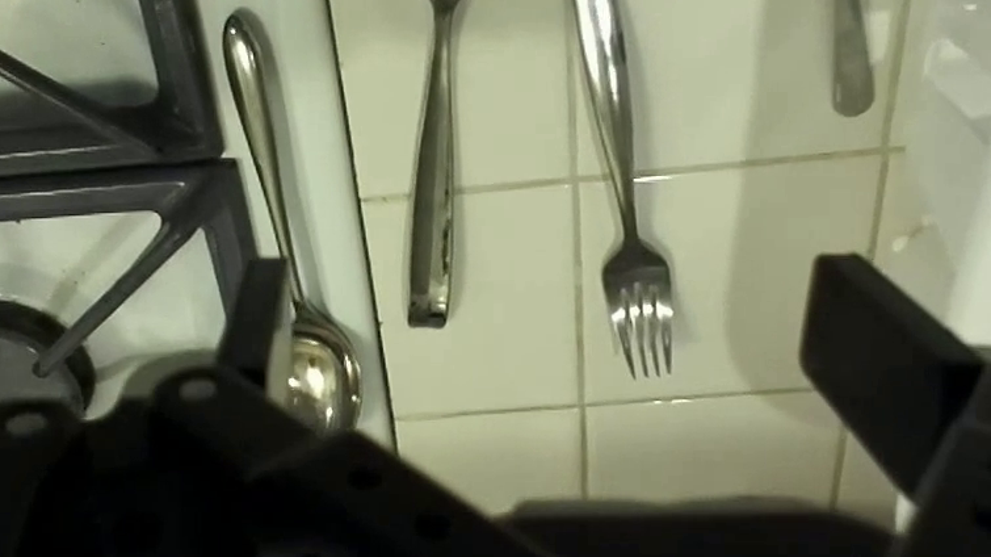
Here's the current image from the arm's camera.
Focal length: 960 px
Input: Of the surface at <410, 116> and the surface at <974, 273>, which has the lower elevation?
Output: the surface at <410, 116>
